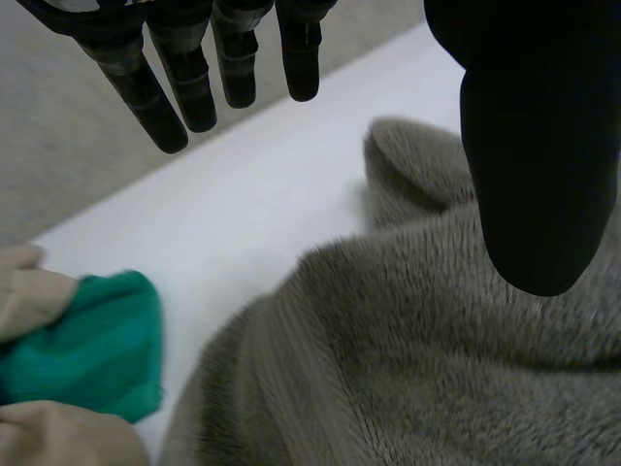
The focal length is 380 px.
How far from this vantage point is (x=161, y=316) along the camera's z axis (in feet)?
0.970

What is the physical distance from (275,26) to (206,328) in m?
0.580

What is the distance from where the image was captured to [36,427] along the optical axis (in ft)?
0.675

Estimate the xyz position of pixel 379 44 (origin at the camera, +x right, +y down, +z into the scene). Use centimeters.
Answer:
(14.8, -41.5, 81.7)

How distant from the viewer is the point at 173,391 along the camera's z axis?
23.8cm

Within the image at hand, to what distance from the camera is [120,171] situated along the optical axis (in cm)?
58.9

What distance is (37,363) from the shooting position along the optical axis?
0.278 meters

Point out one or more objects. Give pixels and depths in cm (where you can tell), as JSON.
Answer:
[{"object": "green cloth", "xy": [88, 349], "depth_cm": 29.1}, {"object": "towel", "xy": [437, 369]}]

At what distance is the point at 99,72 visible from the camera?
53.2cm

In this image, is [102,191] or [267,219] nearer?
[267,219]

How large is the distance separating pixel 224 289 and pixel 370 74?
20.68 inches

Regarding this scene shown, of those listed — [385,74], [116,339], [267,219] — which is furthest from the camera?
[385,74]

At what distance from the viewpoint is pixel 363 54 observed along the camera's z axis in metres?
0.797

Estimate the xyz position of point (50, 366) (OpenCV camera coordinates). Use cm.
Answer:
(-19.1, 9.6, 27.7)

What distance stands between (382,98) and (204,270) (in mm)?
377

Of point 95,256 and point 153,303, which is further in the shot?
point 95,256

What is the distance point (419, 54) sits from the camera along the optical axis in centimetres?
66.5

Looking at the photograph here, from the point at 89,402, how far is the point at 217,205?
0.239 meters
